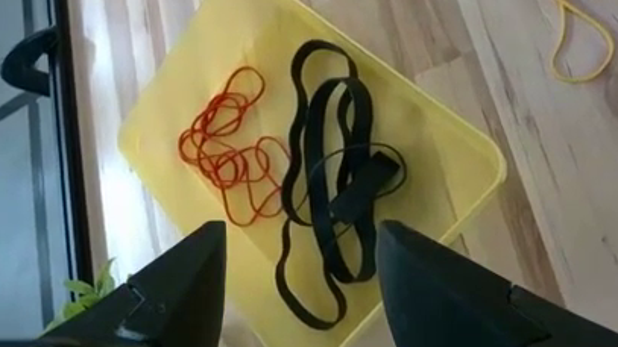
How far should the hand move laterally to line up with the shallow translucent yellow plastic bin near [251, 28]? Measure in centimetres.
Left by 2.4 centimetres
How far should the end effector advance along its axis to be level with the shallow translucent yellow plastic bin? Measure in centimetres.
Around 33.8 centimetres
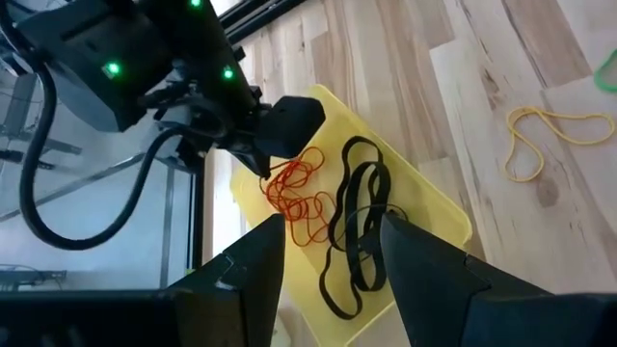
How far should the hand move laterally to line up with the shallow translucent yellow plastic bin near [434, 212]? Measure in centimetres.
Right by 12.4 centimetres
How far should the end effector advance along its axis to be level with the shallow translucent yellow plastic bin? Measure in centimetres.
Around 21.0 centimetres
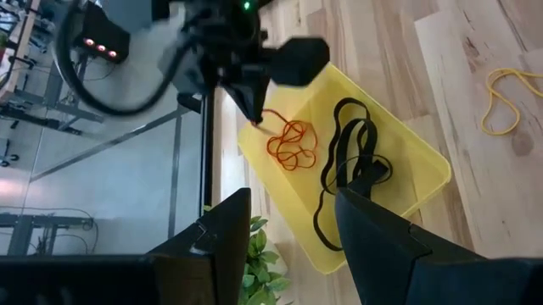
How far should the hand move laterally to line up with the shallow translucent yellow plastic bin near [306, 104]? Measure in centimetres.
Right by 4.4 centimetres
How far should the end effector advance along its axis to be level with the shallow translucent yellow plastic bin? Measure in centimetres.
Around 36.7 centimetres
